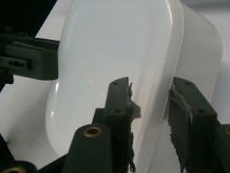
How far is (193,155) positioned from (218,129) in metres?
0.01

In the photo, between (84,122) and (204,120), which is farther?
(84,122)

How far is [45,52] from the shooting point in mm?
168

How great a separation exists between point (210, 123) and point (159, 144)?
3.3cm

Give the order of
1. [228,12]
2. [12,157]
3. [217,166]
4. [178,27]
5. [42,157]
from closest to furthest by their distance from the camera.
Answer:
[217,166] < [178,27] < [228,12] < [42,157] < [12,157]

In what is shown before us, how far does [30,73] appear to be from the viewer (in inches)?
6.86

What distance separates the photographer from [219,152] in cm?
6.4

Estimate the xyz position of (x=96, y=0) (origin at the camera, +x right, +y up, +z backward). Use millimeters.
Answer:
(-13, 63, -163)

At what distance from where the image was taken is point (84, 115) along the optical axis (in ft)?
0.50

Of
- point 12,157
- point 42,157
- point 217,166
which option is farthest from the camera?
point 12,157

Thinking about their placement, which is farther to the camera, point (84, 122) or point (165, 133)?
point (84, 122)

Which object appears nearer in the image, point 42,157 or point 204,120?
point 204,120

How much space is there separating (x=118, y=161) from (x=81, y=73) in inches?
3.87

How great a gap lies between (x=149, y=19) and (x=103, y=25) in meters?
0.05

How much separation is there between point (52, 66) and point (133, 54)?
0.282 feet

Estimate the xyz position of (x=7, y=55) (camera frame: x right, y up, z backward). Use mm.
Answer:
(-81, 23, -175)

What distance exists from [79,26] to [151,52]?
9.4 cm

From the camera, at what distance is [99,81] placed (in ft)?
0.47

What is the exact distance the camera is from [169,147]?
10.7 centimetres

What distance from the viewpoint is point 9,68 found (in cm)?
17.6

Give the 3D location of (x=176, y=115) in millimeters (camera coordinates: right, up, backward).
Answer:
(24, -11, -87)

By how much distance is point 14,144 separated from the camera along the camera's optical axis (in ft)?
1.15

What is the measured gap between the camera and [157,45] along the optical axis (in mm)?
95
